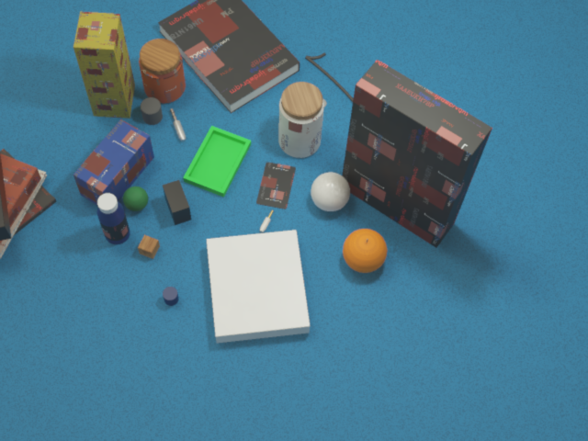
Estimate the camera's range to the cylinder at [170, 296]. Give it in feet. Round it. It's roughly 5 feet from the lens.
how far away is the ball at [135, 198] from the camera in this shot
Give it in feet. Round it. The camera is 5 feet from the ball at [135, 198].
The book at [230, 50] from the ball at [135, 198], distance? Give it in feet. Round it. My estimate is 1 foot.
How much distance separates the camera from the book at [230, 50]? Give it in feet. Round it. 6 feet from the camera.
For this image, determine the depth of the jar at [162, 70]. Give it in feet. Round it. I'd say 5 feet.
